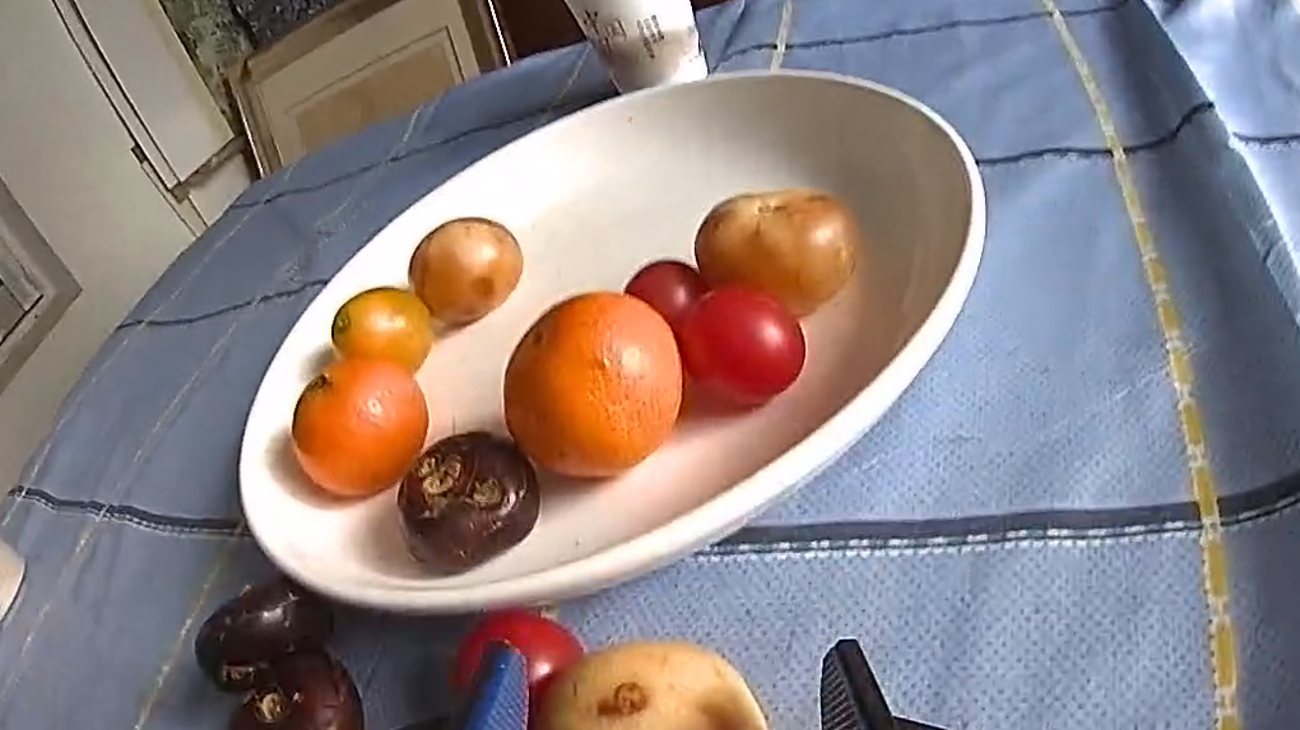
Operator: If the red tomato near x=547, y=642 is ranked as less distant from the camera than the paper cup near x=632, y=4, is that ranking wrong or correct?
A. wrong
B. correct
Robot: B
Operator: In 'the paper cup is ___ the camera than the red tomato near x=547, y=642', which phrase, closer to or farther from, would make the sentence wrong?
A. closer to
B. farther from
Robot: A
